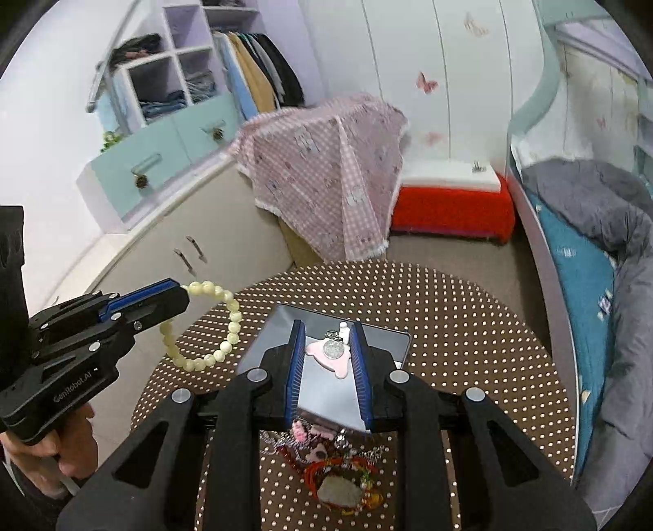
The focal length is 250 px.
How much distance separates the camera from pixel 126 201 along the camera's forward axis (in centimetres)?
62.9

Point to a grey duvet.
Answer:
(604, 229)

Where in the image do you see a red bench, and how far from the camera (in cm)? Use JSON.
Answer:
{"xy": [453, 208], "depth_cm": 118.8}

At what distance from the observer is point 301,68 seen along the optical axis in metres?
1.139

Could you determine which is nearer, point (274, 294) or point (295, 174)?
point (274, 294)

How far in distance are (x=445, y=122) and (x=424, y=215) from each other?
0.592 m

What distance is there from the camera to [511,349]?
0.217m

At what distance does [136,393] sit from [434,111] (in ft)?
6.274

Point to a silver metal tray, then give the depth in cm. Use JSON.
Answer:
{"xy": [327, 384], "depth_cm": 18.8}

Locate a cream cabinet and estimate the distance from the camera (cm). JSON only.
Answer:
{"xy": [184, 253], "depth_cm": 78.3}

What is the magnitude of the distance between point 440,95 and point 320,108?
0.699m

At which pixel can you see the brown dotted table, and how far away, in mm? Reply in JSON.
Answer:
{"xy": [469, 347], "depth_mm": 238}

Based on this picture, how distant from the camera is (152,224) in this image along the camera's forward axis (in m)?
0.659

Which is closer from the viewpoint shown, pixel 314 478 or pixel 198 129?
pixel 314 478

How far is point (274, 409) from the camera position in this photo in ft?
0.215

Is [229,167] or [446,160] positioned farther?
[446,160]

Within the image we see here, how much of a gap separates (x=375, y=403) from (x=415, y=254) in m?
1.375

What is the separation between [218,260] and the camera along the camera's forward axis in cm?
93.7

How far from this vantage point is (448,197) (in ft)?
3.796

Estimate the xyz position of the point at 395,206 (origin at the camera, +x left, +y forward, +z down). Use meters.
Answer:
(-0.383, 1.322, -0.332)

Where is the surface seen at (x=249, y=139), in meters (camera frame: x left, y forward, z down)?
(0.319, 0.926, -0.531)

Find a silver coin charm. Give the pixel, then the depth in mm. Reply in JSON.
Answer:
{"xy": [333, 351], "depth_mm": 121}

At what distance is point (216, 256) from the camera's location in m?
0.923
